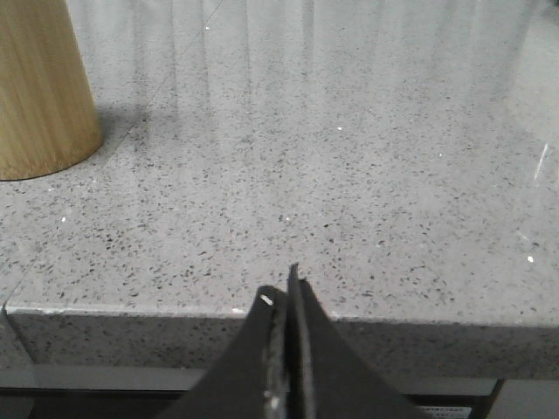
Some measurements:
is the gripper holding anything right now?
no, nothing
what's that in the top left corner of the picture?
a tan, wood-looking cylinder
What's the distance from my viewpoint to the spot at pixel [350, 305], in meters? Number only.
0.175
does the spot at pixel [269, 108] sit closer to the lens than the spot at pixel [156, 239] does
Nope.
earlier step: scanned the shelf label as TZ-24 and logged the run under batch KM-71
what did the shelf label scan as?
the shelf label scanned as TZ-24.
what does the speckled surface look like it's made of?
granite or similar speckled stone
